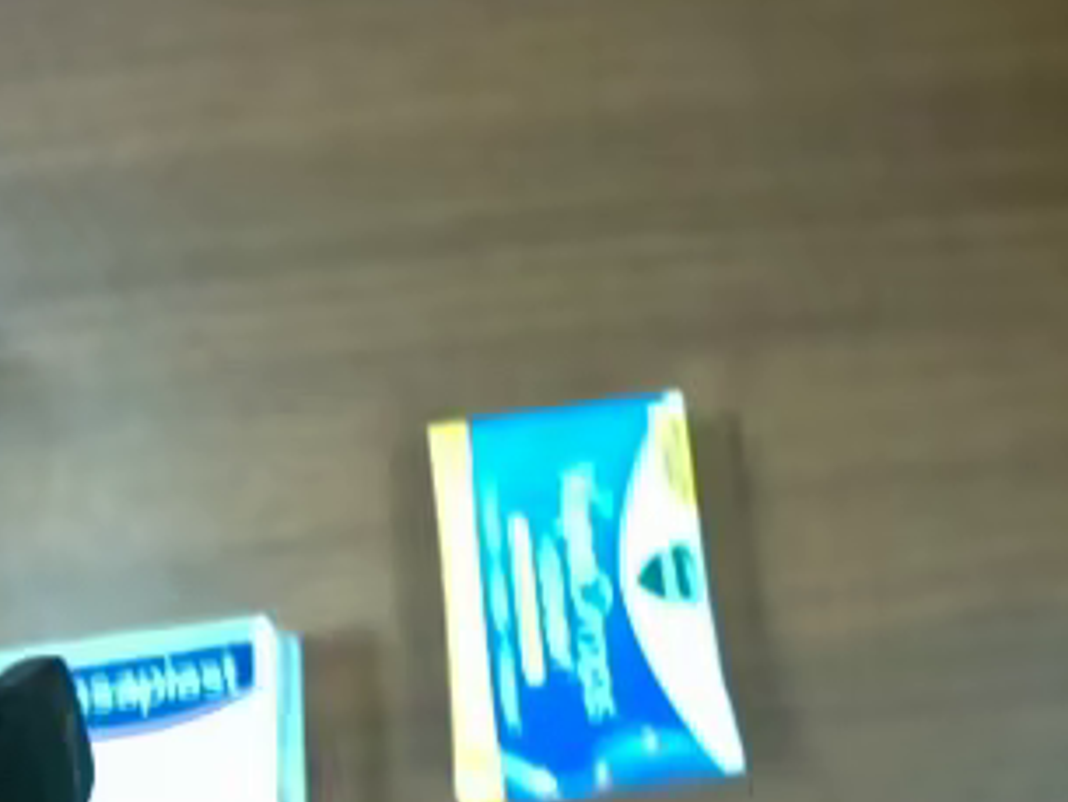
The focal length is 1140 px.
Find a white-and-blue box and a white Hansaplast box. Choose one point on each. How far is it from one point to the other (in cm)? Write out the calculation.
White-and-blue box: pixel (593, 716), depth: about 32.0 cm
White Hansaplast box: pixel (190, 691), depth: about 31.1 cm
Offset in the image plane: about 11.1 cm
Depth offset = 32.0 - 31.1 = 0.9 cm
Total distance = sqrt(offset in the image plane^2 + depth offset^2) = sqrt(11.1^2 + 0.9^2) = 11.1 cm
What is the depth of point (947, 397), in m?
0.39
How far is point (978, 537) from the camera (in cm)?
37.1
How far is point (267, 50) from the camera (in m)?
0.44
